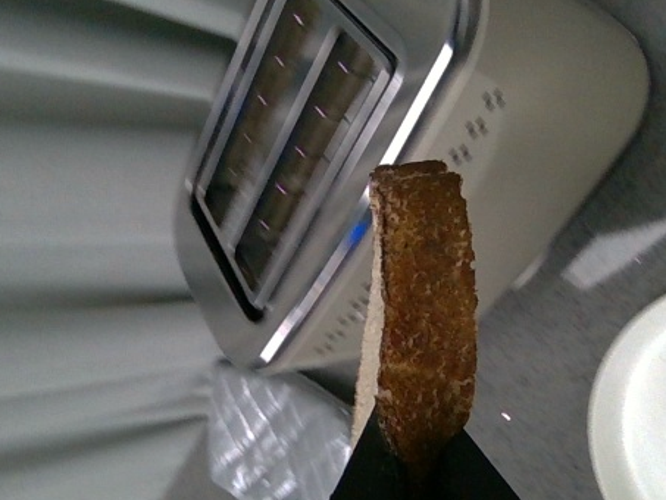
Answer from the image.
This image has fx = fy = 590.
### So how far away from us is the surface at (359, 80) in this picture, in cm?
25.6 cm from the camera.

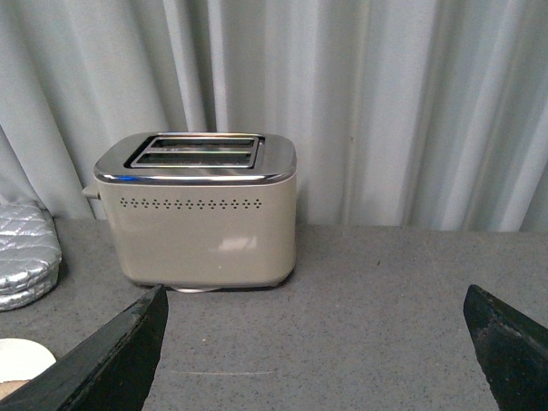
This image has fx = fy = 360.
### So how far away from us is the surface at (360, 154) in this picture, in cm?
64.6 cm from the camera.

